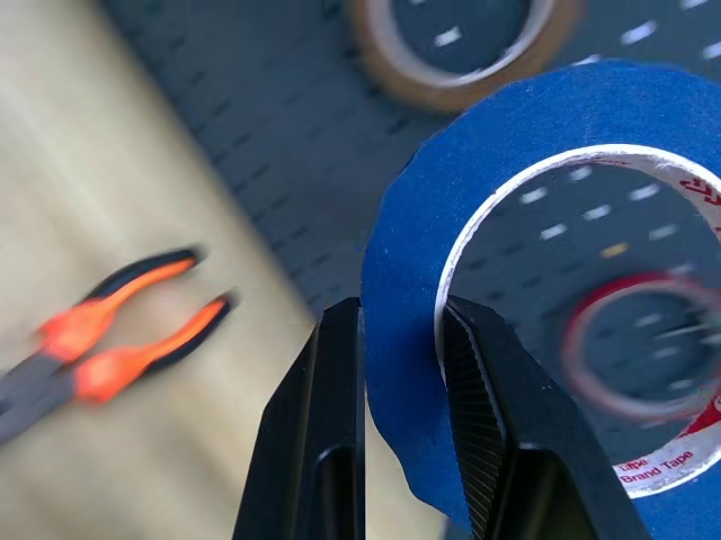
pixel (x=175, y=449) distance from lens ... 0.24 m
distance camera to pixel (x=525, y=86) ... 0.09 m
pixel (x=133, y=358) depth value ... 0.23 m
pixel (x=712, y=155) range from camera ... 0.09 m
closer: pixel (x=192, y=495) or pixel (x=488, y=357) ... pixel (x=488, y=357)
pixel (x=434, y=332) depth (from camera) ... 0.10 m
